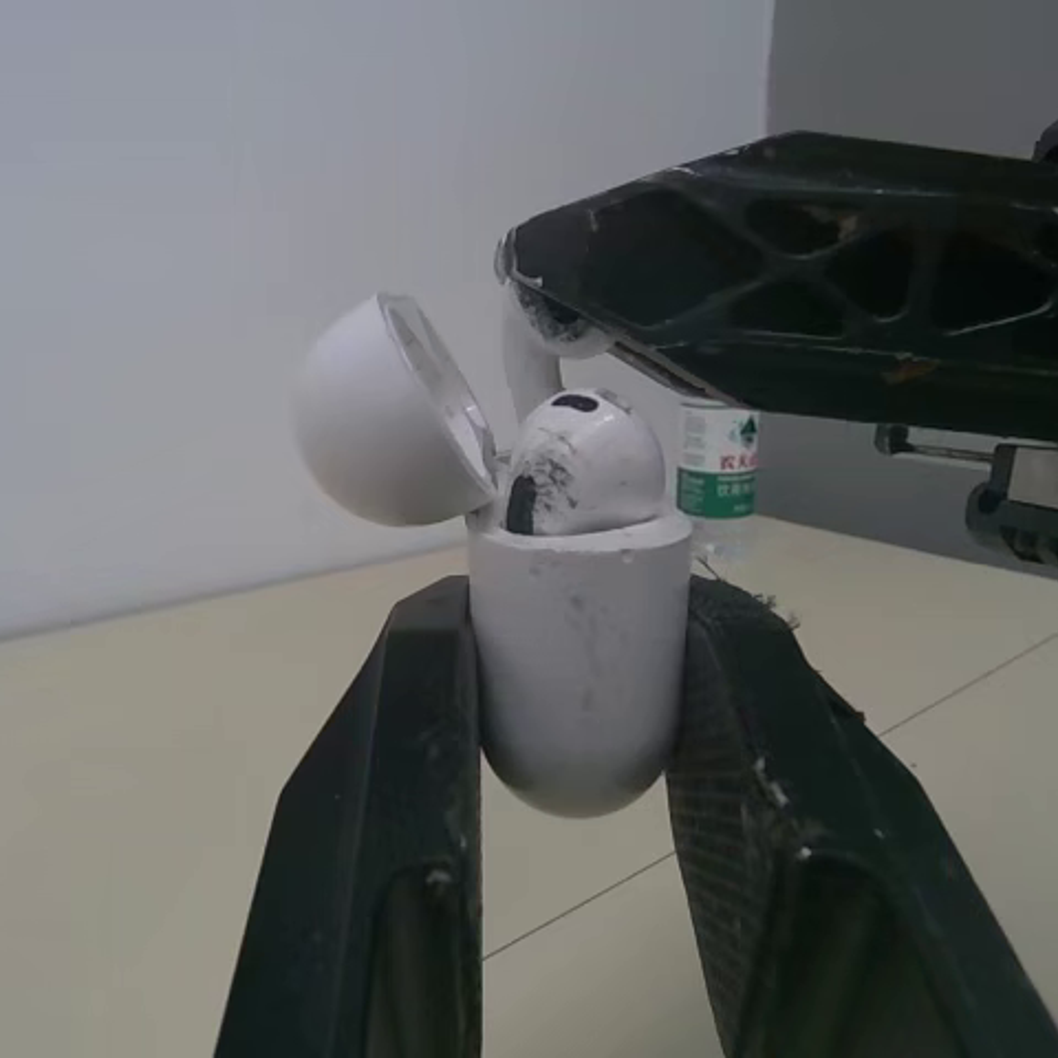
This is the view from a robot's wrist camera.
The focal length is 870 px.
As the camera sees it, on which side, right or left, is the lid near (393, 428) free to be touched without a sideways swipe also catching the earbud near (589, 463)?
Left.
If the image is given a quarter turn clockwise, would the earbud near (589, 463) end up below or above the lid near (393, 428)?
Below.
